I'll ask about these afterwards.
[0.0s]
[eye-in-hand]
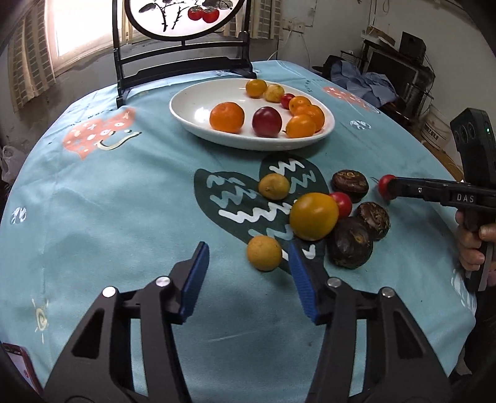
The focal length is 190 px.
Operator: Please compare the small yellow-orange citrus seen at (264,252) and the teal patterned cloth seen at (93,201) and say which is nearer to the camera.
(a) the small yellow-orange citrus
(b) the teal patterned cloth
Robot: (a) the small yellow-orange citrus
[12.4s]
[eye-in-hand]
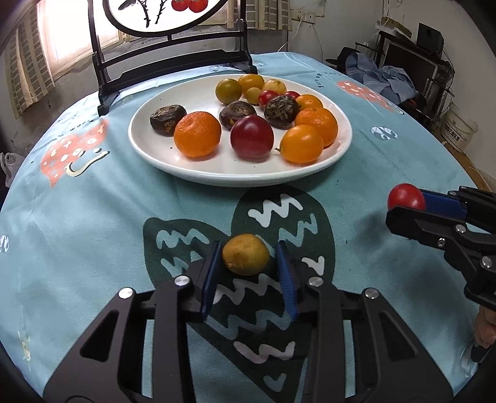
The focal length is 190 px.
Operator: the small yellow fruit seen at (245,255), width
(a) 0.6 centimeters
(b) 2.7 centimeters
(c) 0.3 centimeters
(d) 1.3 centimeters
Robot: (b) 2.7 centimeters
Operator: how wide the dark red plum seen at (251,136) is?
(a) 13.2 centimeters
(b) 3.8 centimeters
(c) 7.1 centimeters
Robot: (b) 3.8 centimeters
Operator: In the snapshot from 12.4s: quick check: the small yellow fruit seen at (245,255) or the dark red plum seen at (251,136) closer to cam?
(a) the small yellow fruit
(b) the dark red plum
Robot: (a) the small yellow fruit
